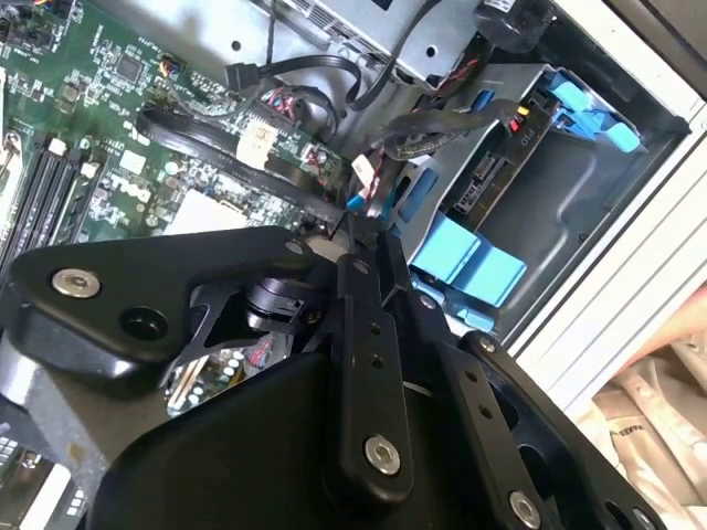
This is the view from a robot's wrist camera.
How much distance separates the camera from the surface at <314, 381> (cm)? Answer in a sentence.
The distance between the lens and the surface at <314, 381> is 8.2 centimetres.

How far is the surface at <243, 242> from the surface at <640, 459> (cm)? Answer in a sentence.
The real-world distance between the surface at <243, 242> and the surface at <640, 459> is approximately 64.6 centimetres.

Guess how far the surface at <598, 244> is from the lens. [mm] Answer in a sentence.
From the viewpoint of this photo, the surface at <598, 244> is 197 millimetres away.

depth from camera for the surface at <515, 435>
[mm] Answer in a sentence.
The surface at <515, 435> has a depth from the camera of 101 millimetres.

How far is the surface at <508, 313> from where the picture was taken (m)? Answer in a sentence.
From the lens, the surface at <508, 313> is about 0.228 metres away.

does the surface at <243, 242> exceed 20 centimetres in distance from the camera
No.

